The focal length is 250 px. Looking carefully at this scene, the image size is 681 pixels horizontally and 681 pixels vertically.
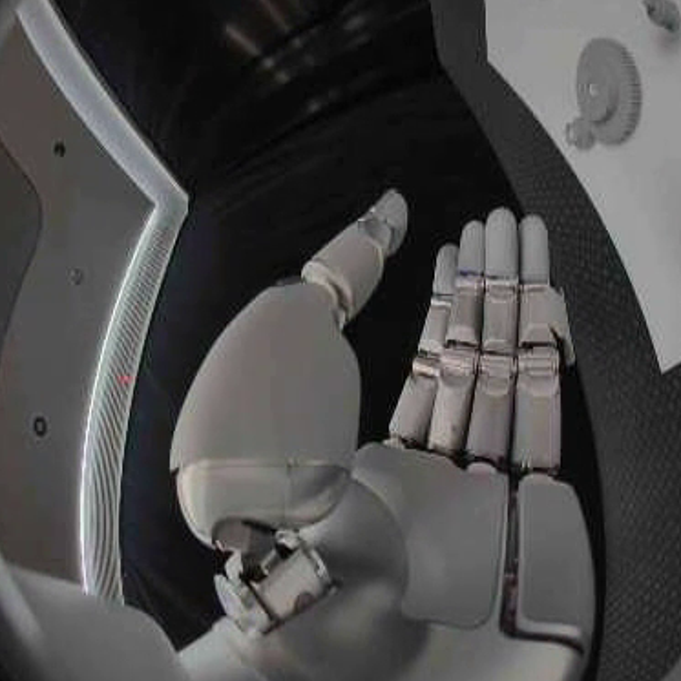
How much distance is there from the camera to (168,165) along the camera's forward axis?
3.718 feet

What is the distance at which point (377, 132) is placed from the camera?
0.833 metres

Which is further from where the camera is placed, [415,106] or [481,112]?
[415,106]

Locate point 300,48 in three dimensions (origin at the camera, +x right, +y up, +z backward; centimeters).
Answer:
(-21.3, 97.1, -73.6)

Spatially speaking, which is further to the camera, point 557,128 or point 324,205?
point 324,205

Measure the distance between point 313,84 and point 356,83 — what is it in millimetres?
203

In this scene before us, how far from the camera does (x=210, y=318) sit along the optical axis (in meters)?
0.985

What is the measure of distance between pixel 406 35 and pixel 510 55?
0.892m

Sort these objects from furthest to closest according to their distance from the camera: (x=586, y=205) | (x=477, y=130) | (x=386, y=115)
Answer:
(x=386, y=115) → (x=477, y=130) → (x=586, y=205)

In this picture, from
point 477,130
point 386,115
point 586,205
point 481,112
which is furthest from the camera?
point 386,115

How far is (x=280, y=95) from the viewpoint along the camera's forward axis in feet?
2.993

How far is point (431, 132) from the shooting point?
71.8 cm

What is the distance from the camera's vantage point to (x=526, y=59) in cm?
13.3

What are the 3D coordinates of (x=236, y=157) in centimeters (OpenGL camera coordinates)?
(-61.6, 79.6, -117.3)

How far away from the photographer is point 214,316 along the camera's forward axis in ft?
3.189

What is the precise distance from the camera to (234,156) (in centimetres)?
116.3

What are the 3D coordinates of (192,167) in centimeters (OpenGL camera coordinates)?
(-90.9, 77.9, -117.7)

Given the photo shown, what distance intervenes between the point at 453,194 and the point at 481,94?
351 millimetres

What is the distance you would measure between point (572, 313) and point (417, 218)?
0.541 metres

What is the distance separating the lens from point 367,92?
890 millimetres

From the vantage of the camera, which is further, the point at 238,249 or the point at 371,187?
the point at 238,249

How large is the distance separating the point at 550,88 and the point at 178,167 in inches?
66.58

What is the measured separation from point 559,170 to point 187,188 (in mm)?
1769
